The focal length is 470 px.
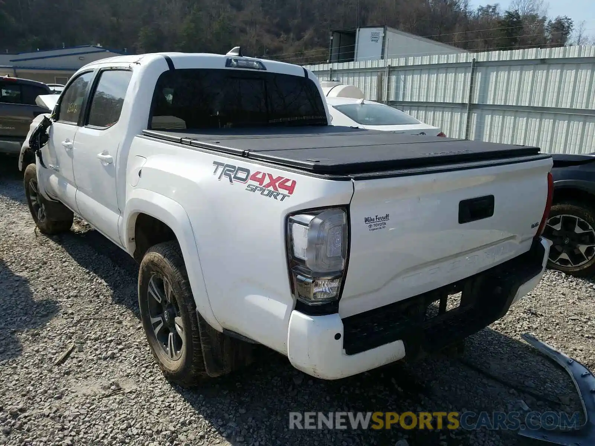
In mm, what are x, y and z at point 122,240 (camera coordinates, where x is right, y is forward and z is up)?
(-1295, 3477, -131)

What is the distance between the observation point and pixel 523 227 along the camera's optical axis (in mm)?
2873

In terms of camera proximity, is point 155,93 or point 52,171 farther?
point 52,171

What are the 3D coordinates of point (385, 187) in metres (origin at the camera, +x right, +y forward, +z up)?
(0.38, 2.05, 0.16)

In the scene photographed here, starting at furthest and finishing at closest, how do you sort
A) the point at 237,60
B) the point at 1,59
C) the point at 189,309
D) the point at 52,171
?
1. the point at 1,59
2. the point at 52,171
3. the point at 237,60
4. the point at 189,309

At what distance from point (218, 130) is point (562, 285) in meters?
3.67

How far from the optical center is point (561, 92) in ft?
33.9

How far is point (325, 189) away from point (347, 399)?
63.0 inches

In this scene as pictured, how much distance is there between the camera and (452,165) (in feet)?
7.83

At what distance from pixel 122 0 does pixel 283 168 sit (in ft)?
274

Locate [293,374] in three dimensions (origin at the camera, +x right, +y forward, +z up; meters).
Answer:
(-0.02, 3.16, -1.02)

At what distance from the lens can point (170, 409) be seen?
281 cm

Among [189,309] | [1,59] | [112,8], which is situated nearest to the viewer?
[189,309]

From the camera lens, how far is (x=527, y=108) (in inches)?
439

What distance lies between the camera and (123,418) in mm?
2730

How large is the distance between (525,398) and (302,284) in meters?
1.93

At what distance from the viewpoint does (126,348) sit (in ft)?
11.3

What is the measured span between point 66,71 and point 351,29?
871 inches

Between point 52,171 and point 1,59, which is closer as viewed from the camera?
point 52,171

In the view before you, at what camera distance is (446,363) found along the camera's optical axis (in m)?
3.32

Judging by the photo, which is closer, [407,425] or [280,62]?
[407,425]

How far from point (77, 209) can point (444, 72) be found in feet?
37.1

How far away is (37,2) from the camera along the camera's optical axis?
6806 cm
